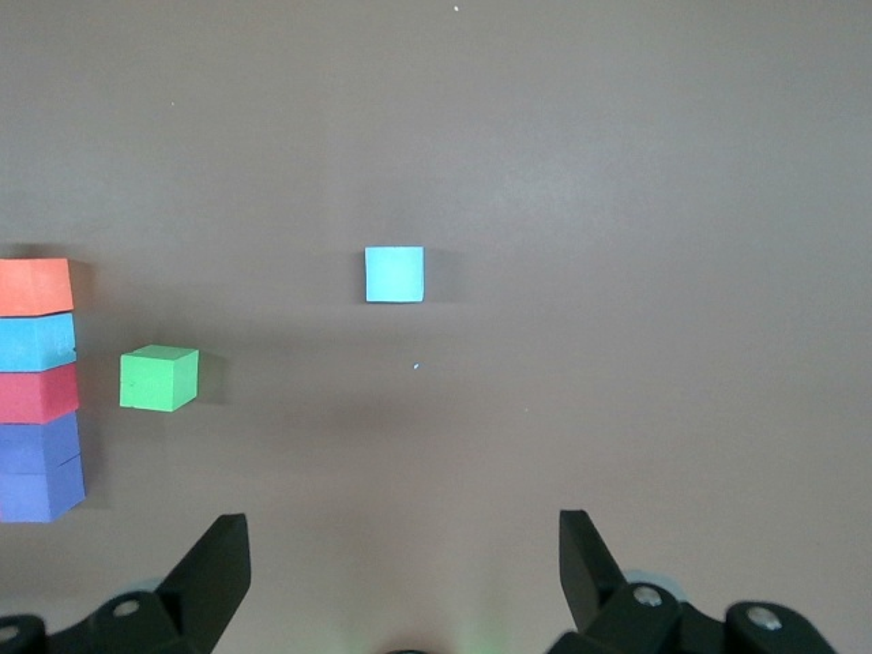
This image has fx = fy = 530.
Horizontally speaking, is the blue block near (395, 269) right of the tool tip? No.
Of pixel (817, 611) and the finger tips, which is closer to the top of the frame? The finger tips are closer to the top edge than pixel (817, 611).
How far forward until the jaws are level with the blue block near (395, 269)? Close to 0.415 m.
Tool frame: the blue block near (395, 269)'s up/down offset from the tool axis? That's 0.077 m up, gripper frame.
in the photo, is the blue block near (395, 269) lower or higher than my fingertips The blue block near (395, 269) is higher in the photo.
